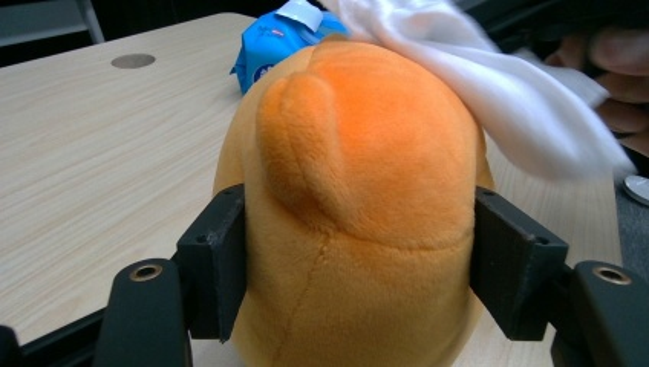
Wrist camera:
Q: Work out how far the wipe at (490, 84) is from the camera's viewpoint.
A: The wipe at (490, 84) lies at roughly 0.097 m from the camera.
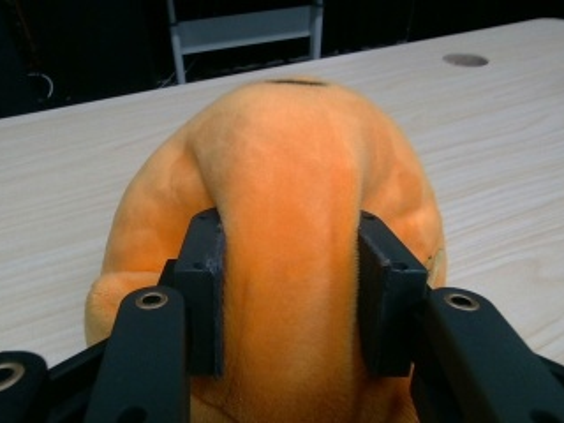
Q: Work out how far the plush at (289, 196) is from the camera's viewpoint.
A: The plush at (289, 196) lies at roughly 0.087 m from the camera.
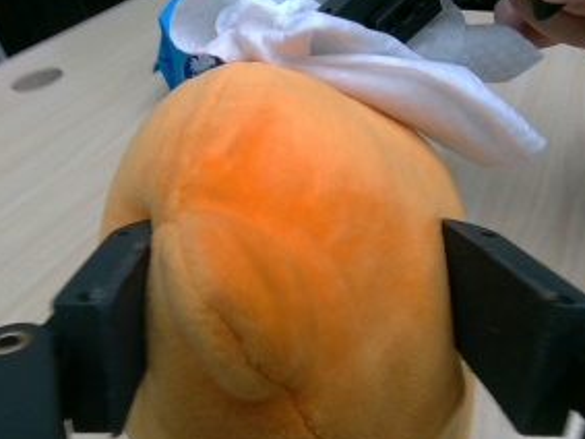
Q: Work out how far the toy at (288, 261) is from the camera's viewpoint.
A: The toy at (288, 261) lies at roughly 0.076 m from the camera.
